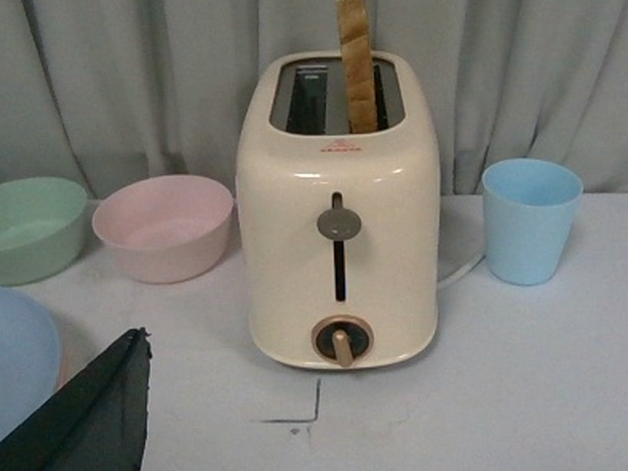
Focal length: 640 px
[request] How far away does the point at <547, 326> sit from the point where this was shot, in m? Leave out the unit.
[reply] 0.471
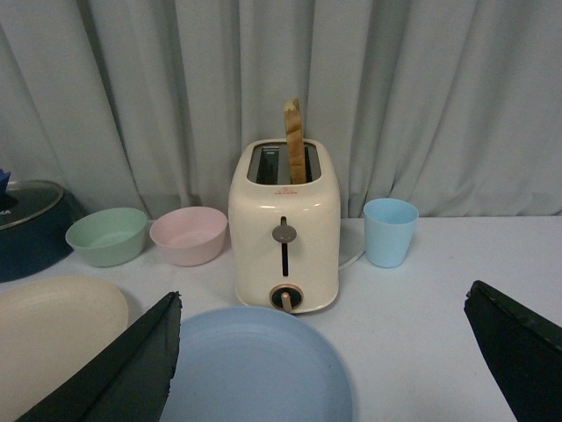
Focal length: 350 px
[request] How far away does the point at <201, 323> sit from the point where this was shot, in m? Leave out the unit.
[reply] 0.402
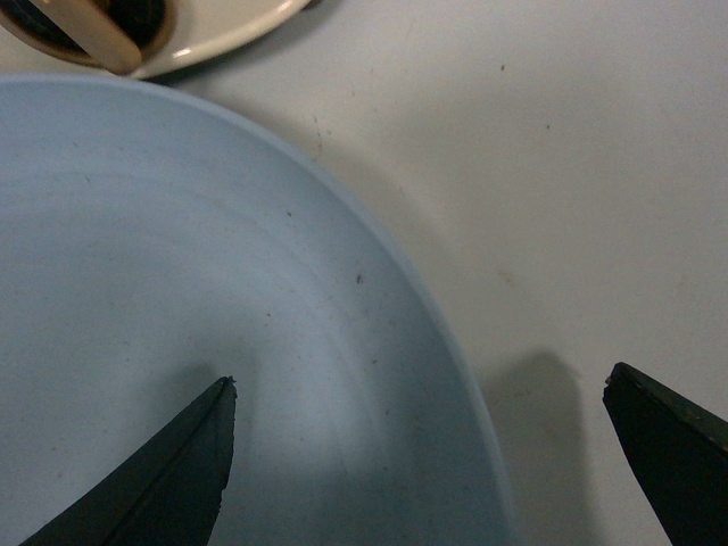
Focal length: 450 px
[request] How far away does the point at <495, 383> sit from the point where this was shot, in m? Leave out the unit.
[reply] 0.114
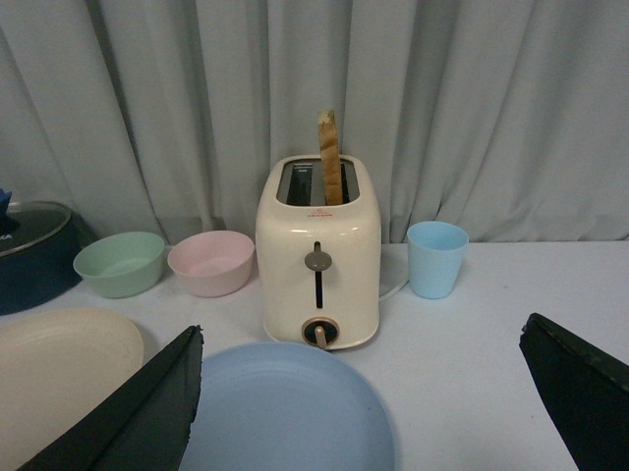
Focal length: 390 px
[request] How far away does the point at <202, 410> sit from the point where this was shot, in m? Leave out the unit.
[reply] 0.368
